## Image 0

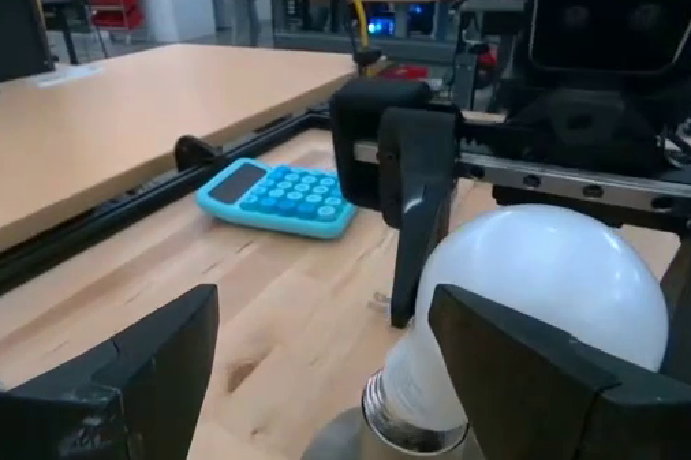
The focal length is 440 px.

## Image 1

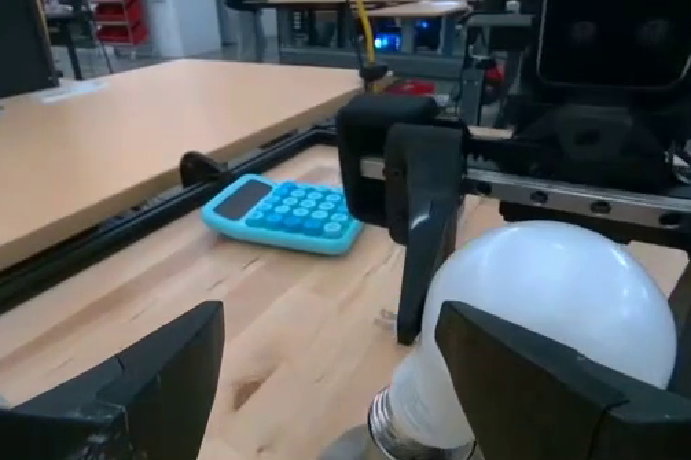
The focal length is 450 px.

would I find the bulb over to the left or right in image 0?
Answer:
right
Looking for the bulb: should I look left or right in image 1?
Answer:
right
